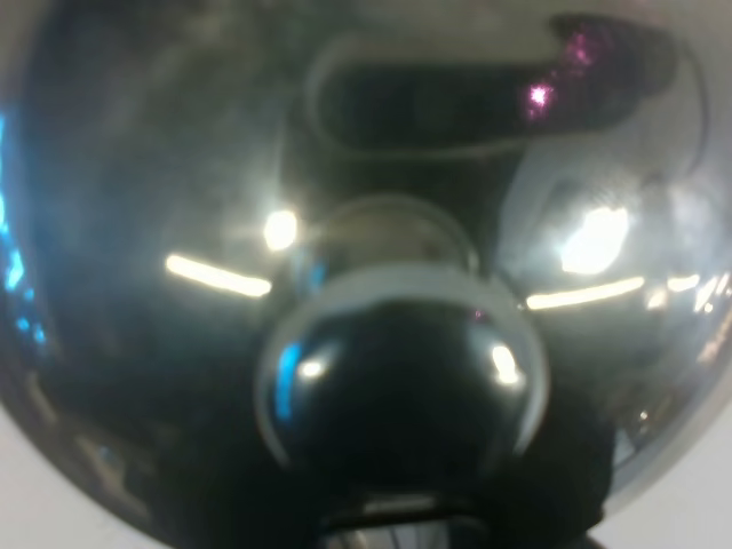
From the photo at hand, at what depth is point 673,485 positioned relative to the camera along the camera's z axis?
0.553 ft

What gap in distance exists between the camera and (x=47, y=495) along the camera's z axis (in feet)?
0.57

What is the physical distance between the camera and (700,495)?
16.9 cm

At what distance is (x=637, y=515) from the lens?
17.0cm

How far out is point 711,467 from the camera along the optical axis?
16.7 centimetres

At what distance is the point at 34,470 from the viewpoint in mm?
173
